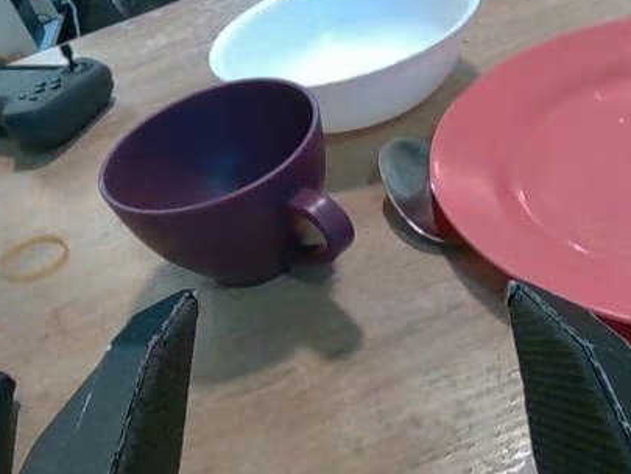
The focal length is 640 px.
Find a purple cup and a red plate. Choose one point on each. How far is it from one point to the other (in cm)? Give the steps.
Purple cup: at (212, 180), depth ≈ 31.4 cm
Red plate: at (566, 178), depth ≈ 26.8 cm
Offset across the image ≈ 15.6 cm
Depth offset = 31.4 - 26.8 = 4.6 cm
Distance = √(offset across the image² + depth offset²) = √(15.6² + 4.6²) = 16.3 cm
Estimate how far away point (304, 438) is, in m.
0.22
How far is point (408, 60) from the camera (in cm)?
31.0
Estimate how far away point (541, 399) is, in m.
0.09
